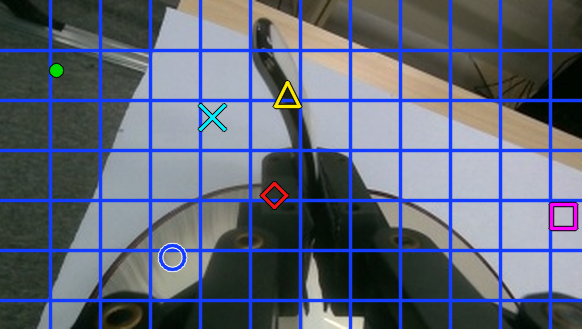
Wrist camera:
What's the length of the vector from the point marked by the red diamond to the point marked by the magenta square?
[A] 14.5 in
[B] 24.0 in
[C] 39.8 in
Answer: [A] 14.5 in
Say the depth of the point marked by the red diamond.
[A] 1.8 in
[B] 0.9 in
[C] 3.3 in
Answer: [C] 3.3 in
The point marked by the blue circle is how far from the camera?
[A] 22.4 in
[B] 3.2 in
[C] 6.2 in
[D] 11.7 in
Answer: [C] 6.2 in
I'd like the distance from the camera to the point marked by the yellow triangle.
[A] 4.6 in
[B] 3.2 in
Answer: [B] 3.2 in
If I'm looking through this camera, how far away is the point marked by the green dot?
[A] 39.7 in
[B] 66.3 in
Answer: [A] 39.7 in
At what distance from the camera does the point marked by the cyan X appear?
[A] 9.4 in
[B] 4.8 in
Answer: [A] 9.4 in
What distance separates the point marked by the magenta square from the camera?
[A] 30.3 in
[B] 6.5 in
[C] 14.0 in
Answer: [C] 14.0 in
